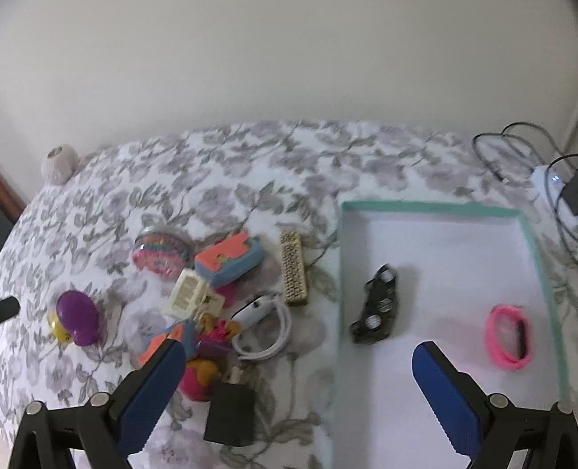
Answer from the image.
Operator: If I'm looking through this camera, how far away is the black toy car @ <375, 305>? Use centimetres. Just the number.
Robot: 21.1
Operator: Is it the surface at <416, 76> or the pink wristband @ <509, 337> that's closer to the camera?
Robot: pink wristband @ <509, 337>
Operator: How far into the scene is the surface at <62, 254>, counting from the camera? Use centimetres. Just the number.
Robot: 37.3
